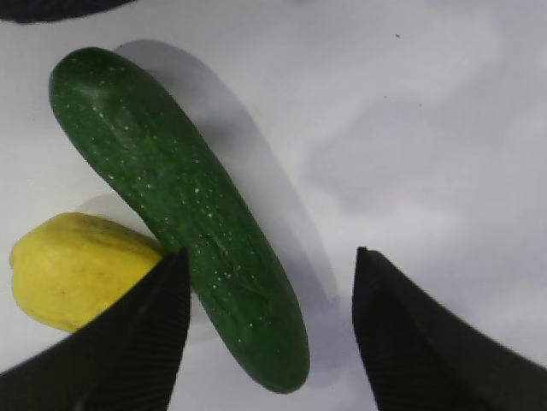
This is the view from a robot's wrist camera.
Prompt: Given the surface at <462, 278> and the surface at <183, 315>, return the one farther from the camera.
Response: the surface at <462, 278>

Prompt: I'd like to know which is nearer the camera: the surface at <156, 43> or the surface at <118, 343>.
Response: the surface at <118, 343>

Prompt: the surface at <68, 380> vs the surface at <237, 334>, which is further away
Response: the surface at <237, 334>

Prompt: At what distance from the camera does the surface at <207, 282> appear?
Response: approx. 17.3 cm

